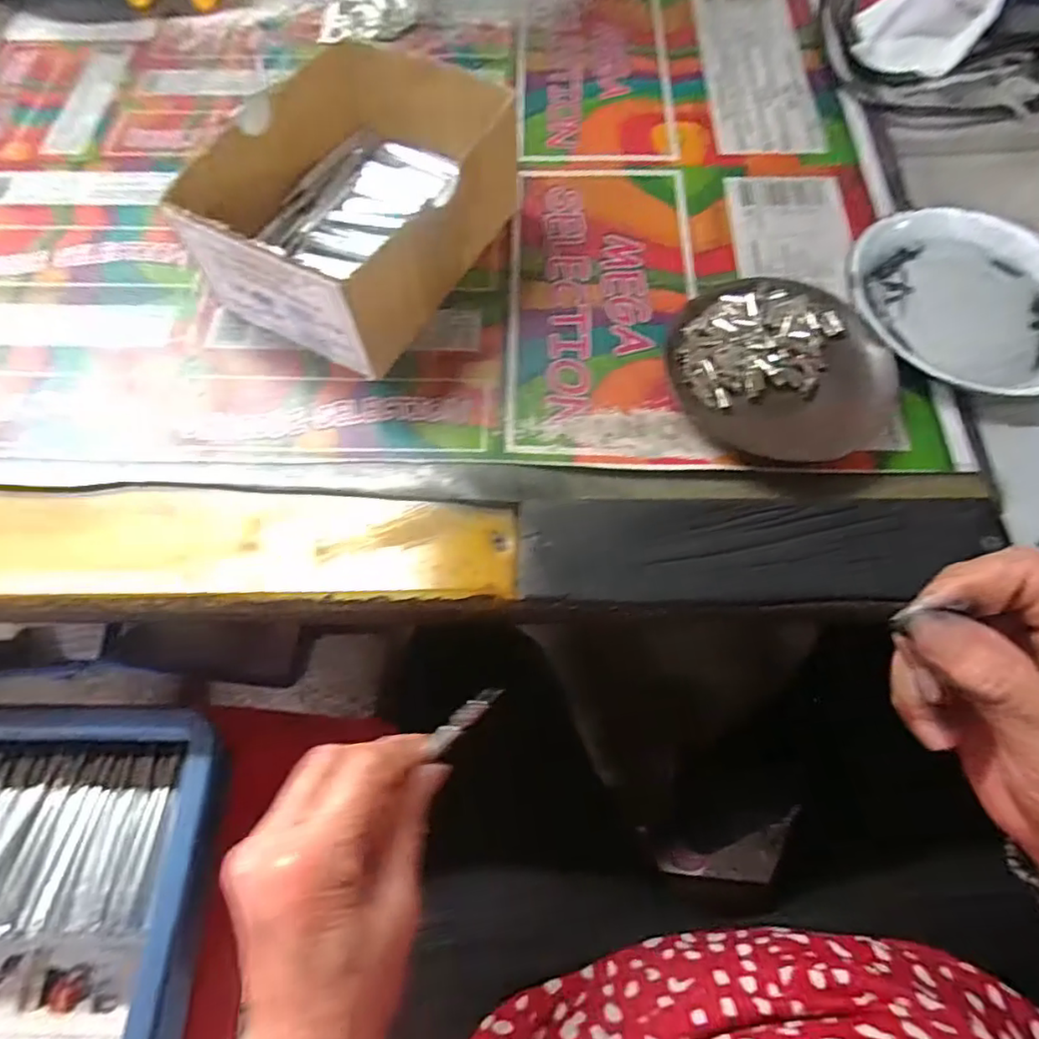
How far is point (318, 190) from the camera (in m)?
0.306
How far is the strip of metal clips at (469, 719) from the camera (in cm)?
25.4
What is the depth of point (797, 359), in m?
0.316
